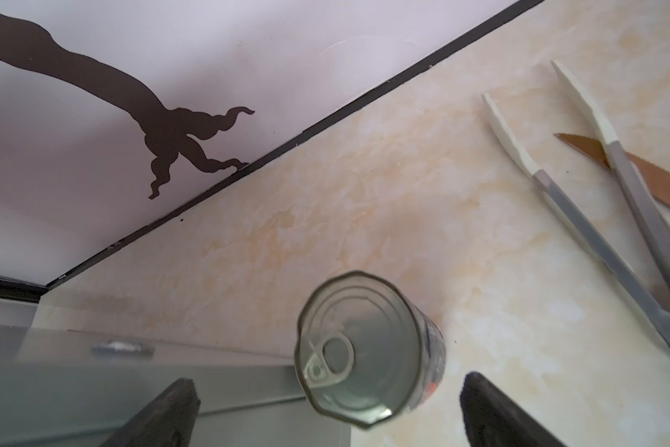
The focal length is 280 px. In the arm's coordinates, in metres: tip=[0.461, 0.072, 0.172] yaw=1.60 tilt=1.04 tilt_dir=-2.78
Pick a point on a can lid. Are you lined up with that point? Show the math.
Can lid: at (359, 339)
Going straight down, the gripper lands at: (376, 388)
Gap right in the picture ≈ -0.007 m
Gap up in the picture ≈ 0.022 m
Picture right, in the arm's axes = (cos(yaw), sin(yaw)) = (cos(1.60), sin(1.60)) = (-0.029, 1.000)
Picture up, in the arm's axes = (-sin(yaw), cos(yaw)) = (-1.000, -0.029)
Move = gap right · picture right + gap up · picture up = -0.007 · (-0.029, 1.000) + 0.022 · (-1.000, -0.029) = (-0.022, -0.008) m
Goal = tip + move = (0.461, 0.072) + (-0.022, -0.008) = (0.439, 0.064) m
Length of the move = √((-0.022)² + (-0.008)²) = 0.023 m
Lined up (within 0.02 m)? 0.023 ≥ 0.02, so no
